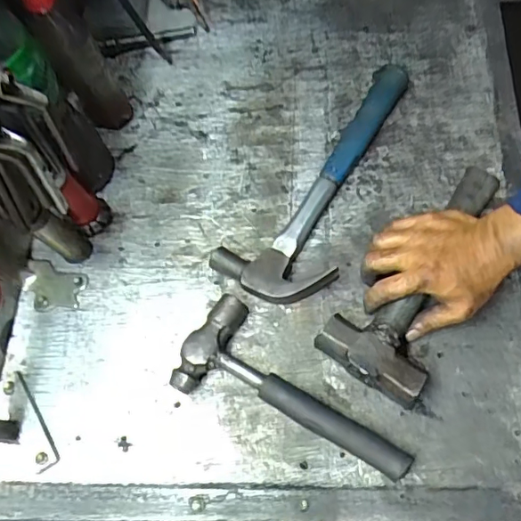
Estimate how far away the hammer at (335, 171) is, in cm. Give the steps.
Edges: (406, 70), (220, 274)
Physical size across the line of sight ≈ 32.2 cm
Size in pixels = √((406 - 220)² + (274 - 70)²) = 276 px
Focal length ≈ 520 px
Depth = focal length × physical size / size in pixels = 520 × 32.2 / 276 = 60.7 cm
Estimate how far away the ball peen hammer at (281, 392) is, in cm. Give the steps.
Edges: (209, 311), (397, 481)
Physical size across the line of sight ≈ 24.9 cm
Size in pixels = √((397 - 209)² + (481 - 311)²) = 253 px
Depth = focal length × physical size / size in pixels = 520 × 24.9 / 253 = 51.2 cm
